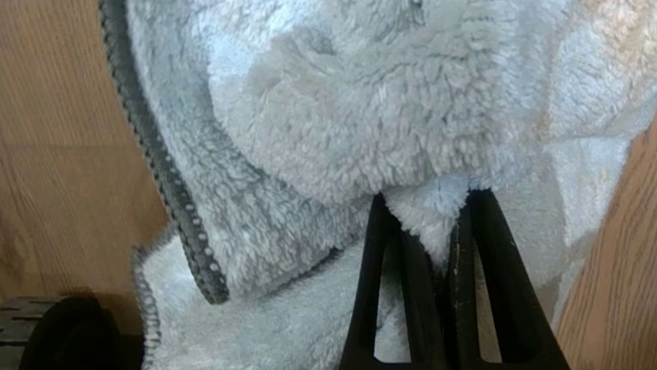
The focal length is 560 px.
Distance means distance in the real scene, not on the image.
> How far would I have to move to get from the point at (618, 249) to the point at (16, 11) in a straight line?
20.9 in
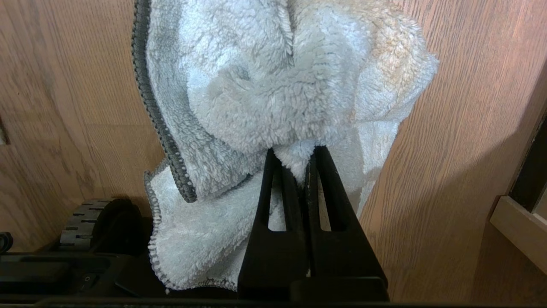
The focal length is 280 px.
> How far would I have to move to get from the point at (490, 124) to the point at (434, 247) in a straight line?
10.6 in
